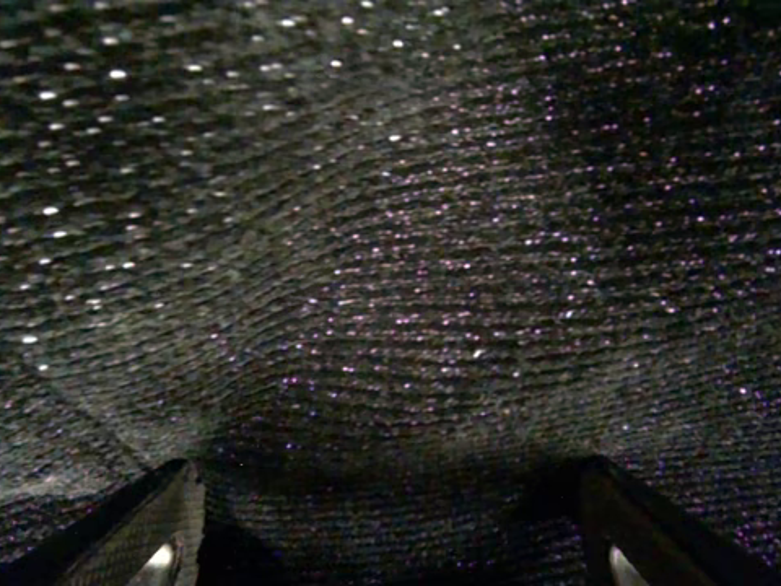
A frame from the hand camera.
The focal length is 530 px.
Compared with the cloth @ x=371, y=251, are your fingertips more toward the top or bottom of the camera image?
Bottom.

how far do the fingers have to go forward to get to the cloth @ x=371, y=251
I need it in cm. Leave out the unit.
1.1

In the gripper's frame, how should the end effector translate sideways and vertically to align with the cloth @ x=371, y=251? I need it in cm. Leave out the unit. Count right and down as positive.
-0.3, -4.0

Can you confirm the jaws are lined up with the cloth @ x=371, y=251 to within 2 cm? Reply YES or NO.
NO.

